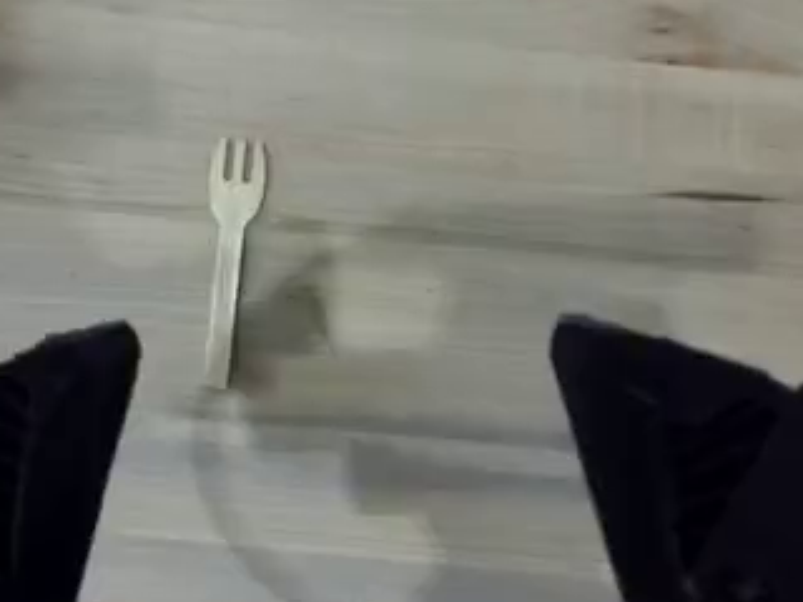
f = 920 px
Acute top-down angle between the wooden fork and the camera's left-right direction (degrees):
89°
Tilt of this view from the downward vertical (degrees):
4°
